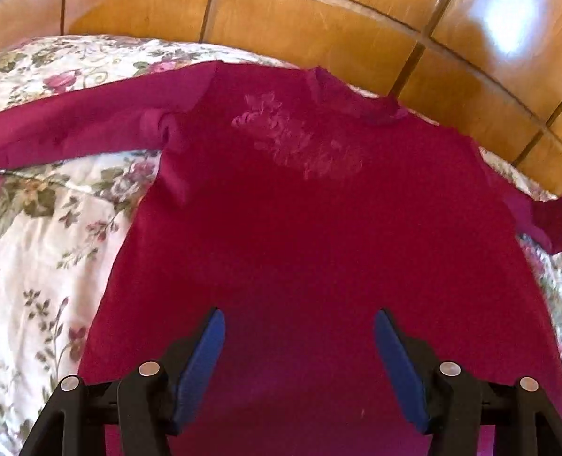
what is distance of the red shirt at (301,232) to the camera
Roughly is fine.
Its depth is about 0.20 m.

I'd like the distance from the camera to pixel (190,236). Roughly is fine.
Estimated at 0.17 m.

Estimate the camera's range to pixel (160,234). Roughly is fine.
Close to 0.17 m.

Estimate the distance from the camera to pixel (150,382). Roughly is fine.
Looks like 0.07 m.

Could you estimate how far pixel (496,75) is from the camera? Roughly is fine.
I'd say 0.41 m.

Compute the depth of pixel (162,205) in camera coordinates. Roughly is fine.
I'd estimate 0.18 m.

